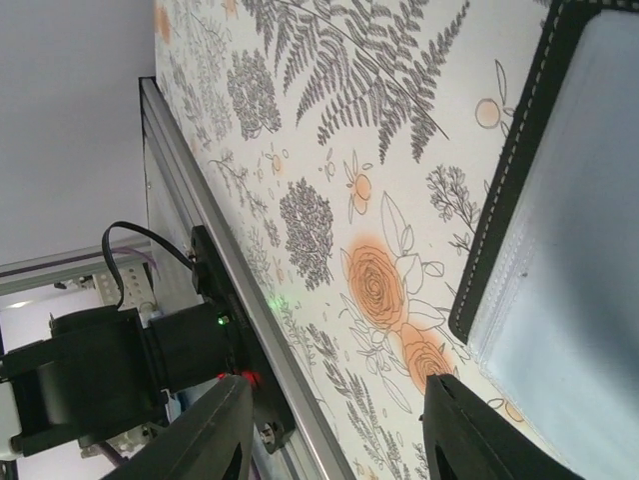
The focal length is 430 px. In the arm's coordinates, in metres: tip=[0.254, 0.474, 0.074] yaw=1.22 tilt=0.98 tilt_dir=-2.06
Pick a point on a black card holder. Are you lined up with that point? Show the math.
Black card holder: at (528, 125)
Going straight down, the gripper lands at: (496, 328)
Offset right in the picture ≈ 0.000 m
Offset up in the picture ≈ 0.055 m
Picture right, in the arm's axes = (cos(yaw), sin(yaw)) = (cos(1.22), sin(1.22)) = (0.344, 0.939)
Picture up, in the arm's axes = (-sin(yaw), cos(yaw)) = (-0.939, 0.344)
Move = offset right · picture right + offset up · picture up = 0.000 · (0.344, 0.939) + 0.055 · (-0.939, 0.344) = (-0.052, 0.019) m
New position = tip + move = (0.254, 0.474) + (-0.052, 0.019) = (0.202, 0.493) m
Length of the move = √((-0.052)² + 0.019²) = 0.055 m
Lined up (within 0.02 m)? 0.055 ≥ 0.02, so no
